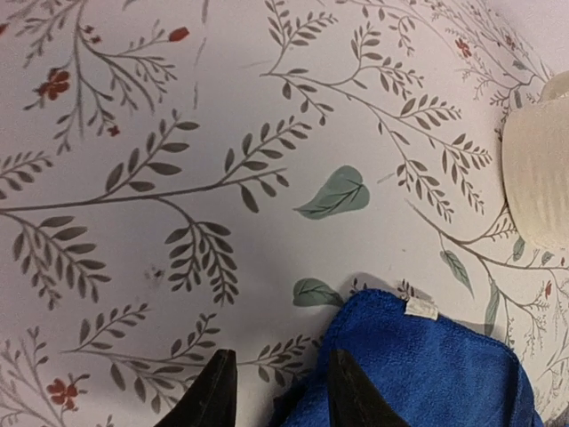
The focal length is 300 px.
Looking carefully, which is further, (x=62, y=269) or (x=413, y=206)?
(x=413, y=206)

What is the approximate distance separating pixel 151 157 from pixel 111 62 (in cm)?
4.2

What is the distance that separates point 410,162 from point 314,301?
75mm

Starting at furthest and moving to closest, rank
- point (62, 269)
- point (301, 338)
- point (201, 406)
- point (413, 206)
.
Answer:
point (413, 206), point (301, 338), point (62, 269), point (201, 406)

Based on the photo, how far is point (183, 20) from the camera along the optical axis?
101 mm

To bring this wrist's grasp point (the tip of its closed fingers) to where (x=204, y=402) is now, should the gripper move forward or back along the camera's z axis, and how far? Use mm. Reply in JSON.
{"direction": "back", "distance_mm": 31}

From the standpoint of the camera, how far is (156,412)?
8.9 cm

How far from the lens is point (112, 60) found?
0.301ft

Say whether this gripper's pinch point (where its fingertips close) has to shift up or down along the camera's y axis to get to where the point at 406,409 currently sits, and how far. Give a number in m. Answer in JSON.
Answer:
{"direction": "down", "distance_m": 0.042}

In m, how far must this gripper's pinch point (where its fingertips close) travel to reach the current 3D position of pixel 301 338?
0.02

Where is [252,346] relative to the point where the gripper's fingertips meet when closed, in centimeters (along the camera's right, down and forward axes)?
(-1.1, -0.2, 0.9)

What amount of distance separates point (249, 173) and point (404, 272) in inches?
3.15

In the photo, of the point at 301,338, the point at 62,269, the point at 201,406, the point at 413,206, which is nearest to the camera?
the point at 201,406

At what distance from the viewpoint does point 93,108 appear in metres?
0.09

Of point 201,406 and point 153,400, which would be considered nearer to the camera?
point 201,406

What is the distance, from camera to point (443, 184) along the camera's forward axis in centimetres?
13.6

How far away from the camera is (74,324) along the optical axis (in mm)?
83

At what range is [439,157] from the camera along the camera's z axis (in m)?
0.14

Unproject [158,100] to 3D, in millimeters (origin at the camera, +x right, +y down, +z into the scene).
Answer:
(-44, -39, 97)

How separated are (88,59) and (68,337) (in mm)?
102

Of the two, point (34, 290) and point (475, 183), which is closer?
point (34, 290)

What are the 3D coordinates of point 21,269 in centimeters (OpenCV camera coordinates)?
(-9.1, 2.1, 7.7)

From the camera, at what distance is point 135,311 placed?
90 millimetres

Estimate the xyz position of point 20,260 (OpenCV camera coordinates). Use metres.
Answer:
(-0.091, 0.018, 0.077)

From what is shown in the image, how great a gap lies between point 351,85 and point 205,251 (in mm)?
91

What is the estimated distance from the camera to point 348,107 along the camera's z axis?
0.12 metres

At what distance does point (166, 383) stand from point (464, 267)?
0.490 ft
